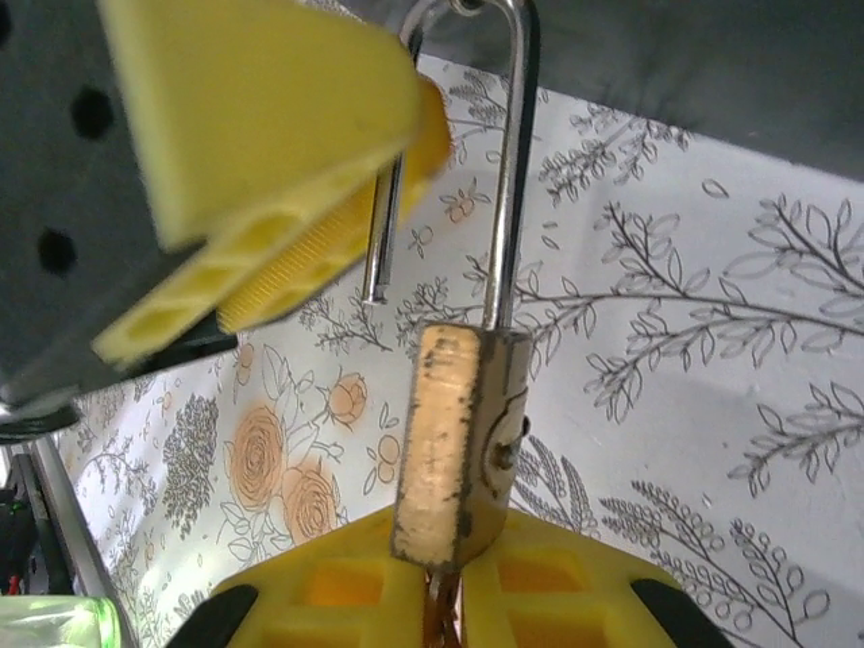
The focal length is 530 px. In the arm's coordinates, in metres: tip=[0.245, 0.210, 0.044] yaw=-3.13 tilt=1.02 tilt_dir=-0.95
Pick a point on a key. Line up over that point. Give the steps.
Key: at (435, 621)
Going straight down, the gripper lands at: (541, 518)
Gap right in the picture ≈ 0.014 m, ignoring height (the point only appears left of the landing spot because of the viewpoint)
Gap up in the picture ≈ -0.011 m
Picture right, in the arm's axes = (cos(yaw), sin(yaw)) = (cos(-3.13), sin(-3.13)) = (-1.000, -0.012)
Picture up, in the arm's axes = (-sin(yaw), cos(yaw)) = (0.012, -1.000)
Move = gap right × picture right + gap up × picture up = 0.014 × (-1.000, -0.012) + (-0.011) × (0.012, -1.000) = (-0.014, 0.011) m
Goal = tip + move = (0.245, 0.210) + (-0.014, 0.011) = (0.231, 0.221) m
Distance to move = √((-0.014)² + 0.011²) = 0.018 m
Already lined up (within 0.02 m)? 0.018 < 0.02, so yes
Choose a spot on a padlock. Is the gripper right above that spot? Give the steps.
Padlock: at (446, 446)
Going straight down, the gripper lands at: (541, 518)
Gap right in the picture ≈ 0.023 m, ignoring height (the point only appears left of the landing spot because of the viewpoint)
Gap up in the picture ≈ 0.010 m
Picture right, in the arm's axes = (cos(yaw), sin(yaw)) = (cos(-3.13), sin(-3.13)) = (-1.000, -0.012)
Picture up, in the arm's axes = (-sin(yaw), cos(yaw)) = (0.012, -1.000)
Move = gap right × picture right + gap up × picture up = 0.023 × (-1.000, -0.012) + 0.010 × (0.012, -1.000) = (-0.023, -0.010) m
Goal = tip + move = (0.245, 0.210) + (-0.023, -0.010) = (0.222, 0.200) m
Distance to move = √((-0.023)² + (-0.010)²) = 0.025 m
Lined up (within 0.02 m)? 0.025 ≥ 0.02, so no
